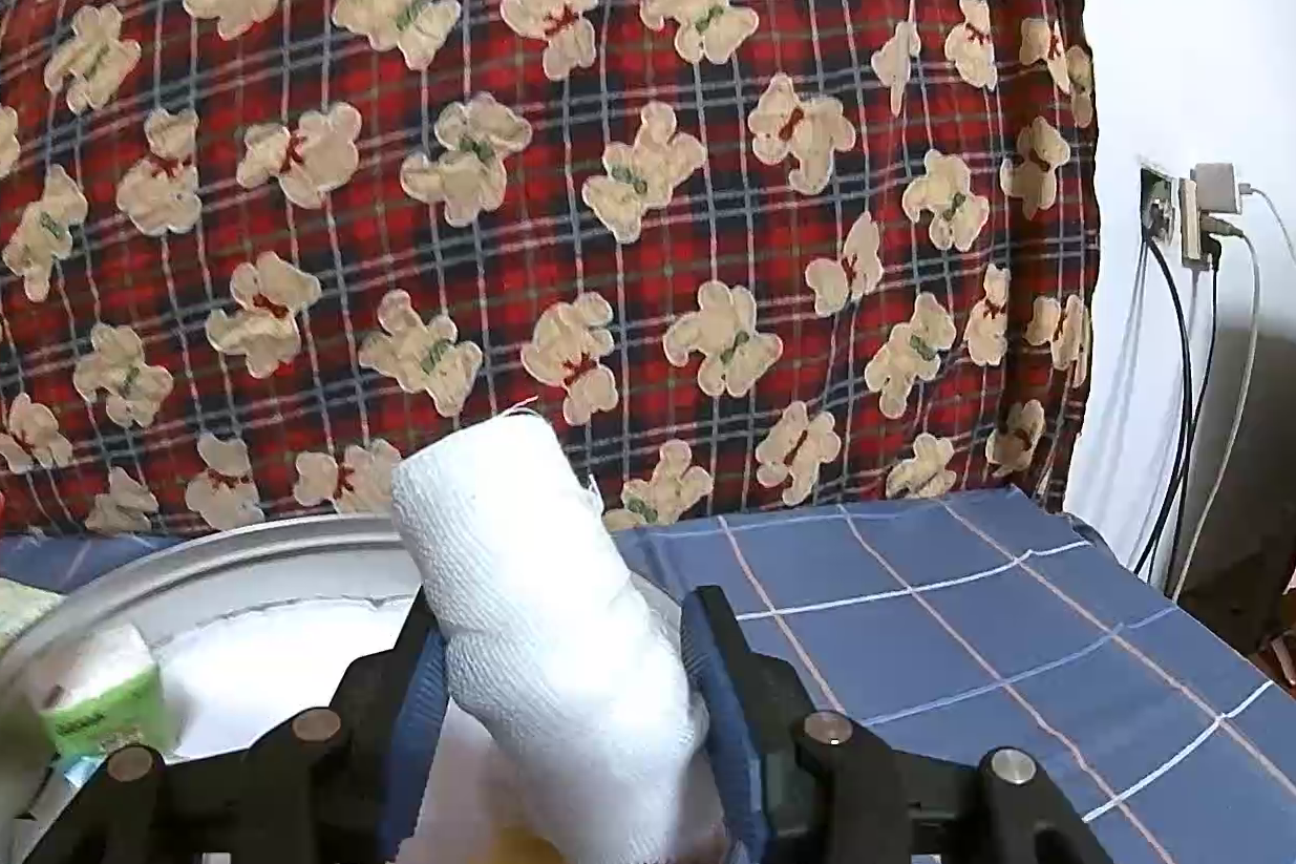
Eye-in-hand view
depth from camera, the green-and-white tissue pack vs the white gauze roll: farther
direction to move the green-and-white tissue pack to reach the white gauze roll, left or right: right
